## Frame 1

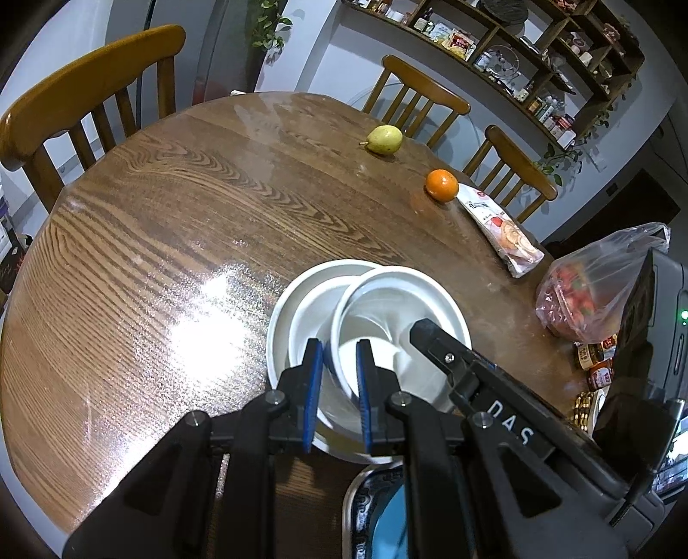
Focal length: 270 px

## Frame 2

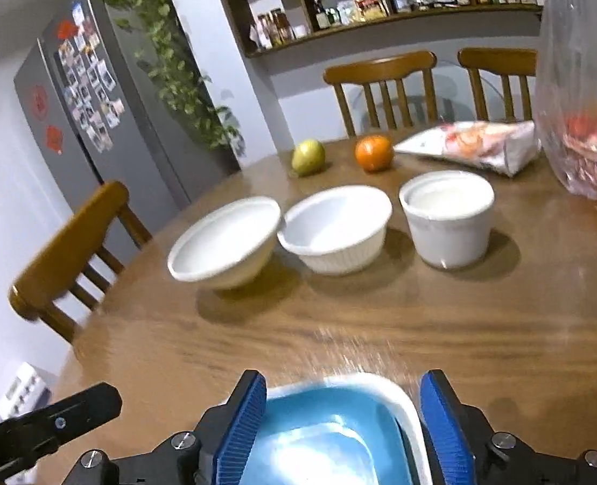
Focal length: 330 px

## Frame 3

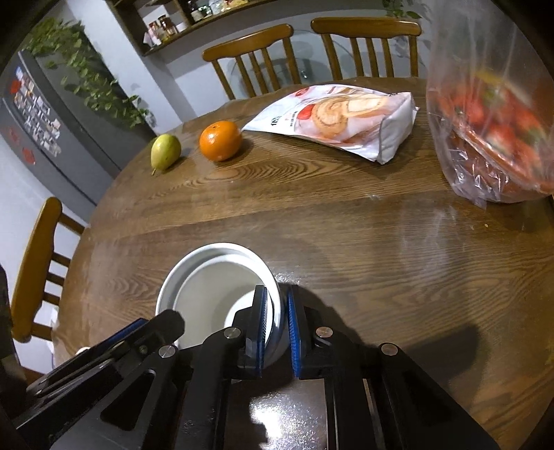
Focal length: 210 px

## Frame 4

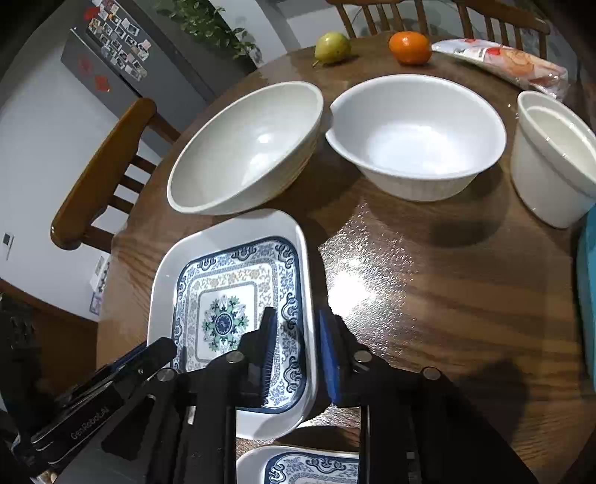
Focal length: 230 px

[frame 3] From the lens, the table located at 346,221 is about 182 millimetres away.
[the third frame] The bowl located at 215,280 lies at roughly 144 millimetres from the camera.
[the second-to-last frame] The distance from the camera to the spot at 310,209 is 200 millimetres.
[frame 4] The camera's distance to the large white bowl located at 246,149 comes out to 205 millimetres.
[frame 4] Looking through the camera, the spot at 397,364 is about 104 millimetres away.
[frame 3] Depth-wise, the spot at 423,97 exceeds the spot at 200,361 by 187 millimetres.
